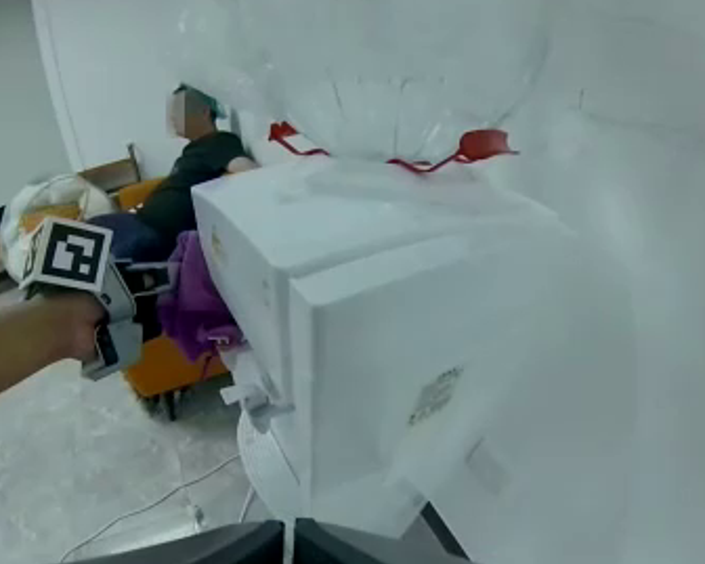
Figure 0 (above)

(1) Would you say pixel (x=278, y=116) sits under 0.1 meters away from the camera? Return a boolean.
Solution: False
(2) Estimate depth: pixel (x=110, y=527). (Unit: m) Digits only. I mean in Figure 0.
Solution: 0.580
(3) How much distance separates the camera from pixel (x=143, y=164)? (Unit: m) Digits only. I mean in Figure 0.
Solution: 2.351
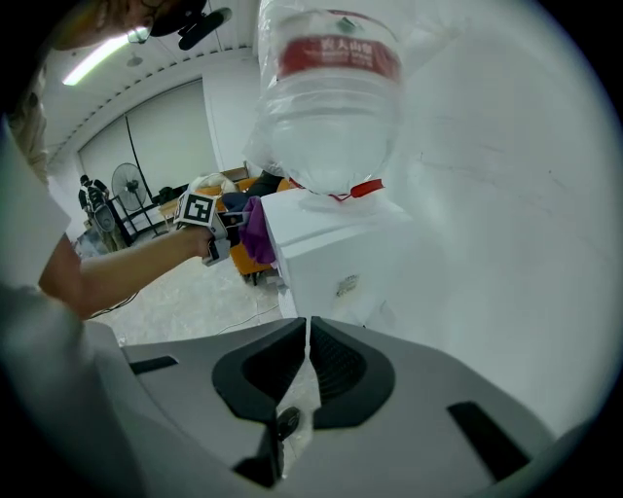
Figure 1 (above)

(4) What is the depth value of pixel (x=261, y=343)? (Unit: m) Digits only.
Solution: 0.066
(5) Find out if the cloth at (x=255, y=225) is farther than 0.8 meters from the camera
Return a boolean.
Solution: False
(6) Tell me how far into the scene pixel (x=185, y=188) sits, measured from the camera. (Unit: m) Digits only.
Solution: 2.333
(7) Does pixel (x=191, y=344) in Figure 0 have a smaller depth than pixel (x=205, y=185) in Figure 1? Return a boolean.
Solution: True
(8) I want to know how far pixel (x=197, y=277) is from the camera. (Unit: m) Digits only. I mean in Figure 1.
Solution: 1.247
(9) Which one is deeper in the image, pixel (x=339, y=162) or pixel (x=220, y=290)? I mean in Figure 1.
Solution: pixel (x=220, y=290)
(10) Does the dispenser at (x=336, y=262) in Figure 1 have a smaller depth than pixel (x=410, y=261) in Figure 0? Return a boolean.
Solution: False
